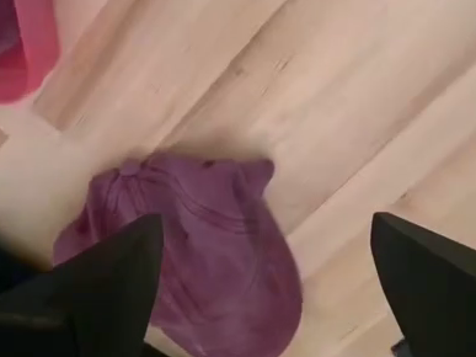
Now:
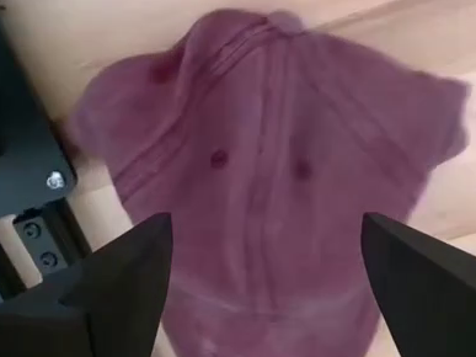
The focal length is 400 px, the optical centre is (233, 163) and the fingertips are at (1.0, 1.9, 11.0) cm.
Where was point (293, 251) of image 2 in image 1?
[202, 284]
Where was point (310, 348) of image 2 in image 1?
[249, 324]
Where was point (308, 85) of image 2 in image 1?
[157, 194]
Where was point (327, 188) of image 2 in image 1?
[200, 242]
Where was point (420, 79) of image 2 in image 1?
[206, 167]
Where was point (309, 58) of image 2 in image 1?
[149, 182]
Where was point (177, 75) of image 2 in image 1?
[90, 229]
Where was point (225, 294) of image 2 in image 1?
[181, 322]
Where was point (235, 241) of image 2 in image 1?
[169, 295]
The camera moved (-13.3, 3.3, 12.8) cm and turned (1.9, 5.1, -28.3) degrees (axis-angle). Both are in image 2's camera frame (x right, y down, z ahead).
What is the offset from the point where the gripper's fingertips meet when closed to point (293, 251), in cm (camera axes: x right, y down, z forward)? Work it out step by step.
Same point in image 1: (202, 284)
Lens distortion: small
With the camera's turn undone = (202, 284) rotated by (-1.9, -5.1, 28.3) degrees = (108, 261)
Shift in x = 108 - 293 = -185 px
Pixels from centre = 108 - 233 = -125 px
Depth = (focal length * move right - pixels from centre * move ahead) / shift = (400 * (-13.3) - (-125) * 12.8) / (-185) = (-5320 - (-1600)) / (-185) = -3720 / (-185) = 20.1 cm
Right of the camera = (x - centre x) * depth / focal length = (293 - 233) * 20.1 / 400 = 3.0 cm
Down from the camera = (y - centre y) * depth / focal length = (251 - 163) * 20.1 / 400 = 4.4 cm
Offset = (right, down, depth) - fingertips = (3.0, 4.4, 20.1) - (1.0, 1.9, 11.0) = (2.0, 2.5, 9.1) cm
Between the fingers? no
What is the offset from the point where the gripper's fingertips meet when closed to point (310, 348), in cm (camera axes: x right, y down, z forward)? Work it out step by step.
Same point in image 1: (249, 324)
Lens distortion: small
With the camera's turn undone = (249, 324) rotated by (-1.9, -5.1, 28.3) degrees = (131, 320)
Shift in x = 131 - 310 = -179 px
Pixels from centre = 131 - 233 = -102 px
Depth = (focal length * move right - pixels from centre * move ahead) / shift = (400 * (-13.3) - (-102) * 12.8) / (-179) = (-5320 - (-1305.6)) / (-179) = -4014.4 / (-179) = 22.4 cm
Right of the camera ≈ 4.4 cm
Down from the camera ≈ 10.5 cm
Offset = (right, down, depth) - fingertips = (4.4, 10.5, 22.4) - (1.0, 1.9, 11.0) = (3.4, 8.6, 11.4) cm
Between the fingers? no
